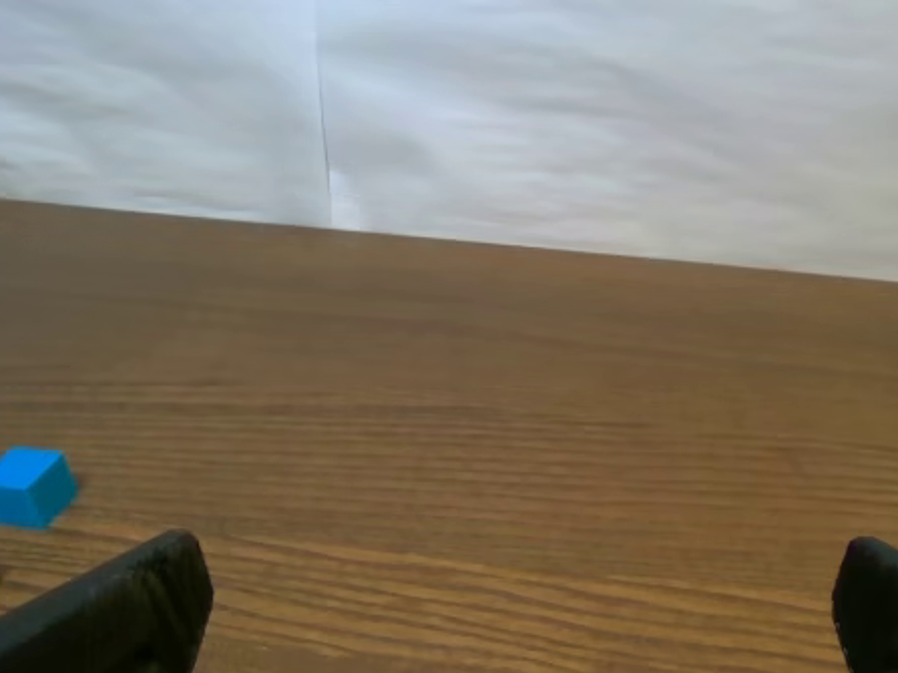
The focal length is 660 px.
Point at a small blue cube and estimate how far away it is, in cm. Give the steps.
Pixel: (27, 489)
Endpoints: (8, 453), (49, 525)
Span in pixels = sqrt((49 - 8)^2 + (525 - 453)^2) = 83 px
Actual span: about 3.9 cm
Depth = focal length * actual span / span in pixels = 660 * 3.9 / 83 = 31.0 cm
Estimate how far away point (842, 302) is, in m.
0.576
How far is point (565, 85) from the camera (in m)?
0.549
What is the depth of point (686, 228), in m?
0.609
